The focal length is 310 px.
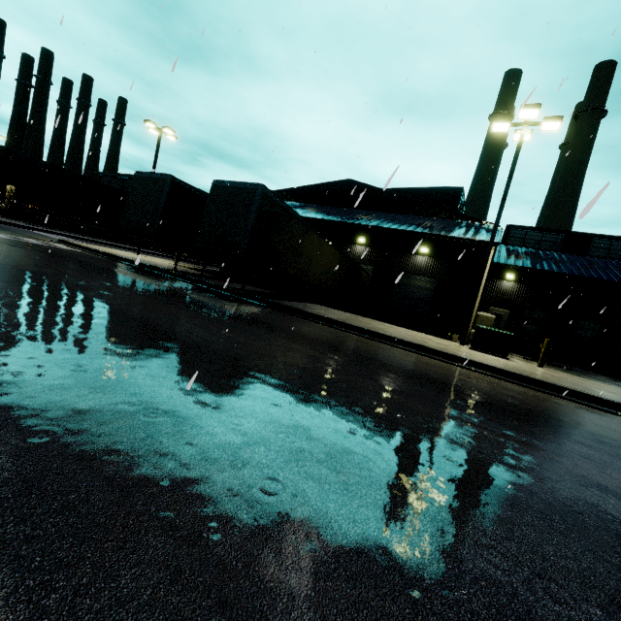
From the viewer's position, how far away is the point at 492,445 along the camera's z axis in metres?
3.95

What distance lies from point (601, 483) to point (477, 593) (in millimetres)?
3073

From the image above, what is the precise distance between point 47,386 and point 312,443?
2.49 metres

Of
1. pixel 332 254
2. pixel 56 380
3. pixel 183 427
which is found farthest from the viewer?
pixel 332 254

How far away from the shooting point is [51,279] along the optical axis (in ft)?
25.7

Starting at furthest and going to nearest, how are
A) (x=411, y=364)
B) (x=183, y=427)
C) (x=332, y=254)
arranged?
1. (x=332, y=254)
2. (x=411, y=364)
3. (x=183, y=427)

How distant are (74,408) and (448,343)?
13759 mm

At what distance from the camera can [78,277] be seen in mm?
9047

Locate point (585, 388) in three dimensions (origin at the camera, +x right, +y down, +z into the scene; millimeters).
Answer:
(8416, 2390, 9500)

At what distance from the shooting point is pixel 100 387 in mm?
3041

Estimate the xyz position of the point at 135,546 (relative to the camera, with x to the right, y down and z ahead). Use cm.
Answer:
(-88, 118, 155)

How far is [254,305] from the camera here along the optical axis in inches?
502

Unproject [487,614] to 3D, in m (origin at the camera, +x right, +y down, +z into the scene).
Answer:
(0.94, 1.61, 1.64)

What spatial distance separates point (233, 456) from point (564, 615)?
2233mm

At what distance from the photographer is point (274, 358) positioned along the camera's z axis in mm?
5543

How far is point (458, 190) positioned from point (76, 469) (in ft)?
86.7

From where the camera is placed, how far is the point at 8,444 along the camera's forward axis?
202 centimetres

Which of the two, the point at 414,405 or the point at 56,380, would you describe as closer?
the point at 56,380

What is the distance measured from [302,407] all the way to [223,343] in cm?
253

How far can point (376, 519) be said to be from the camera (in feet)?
7.05

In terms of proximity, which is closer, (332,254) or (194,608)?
(194,608)

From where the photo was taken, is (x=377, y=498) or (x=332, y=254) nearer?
(x=377, y=498)

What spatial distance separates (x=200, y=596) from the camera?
1398mm
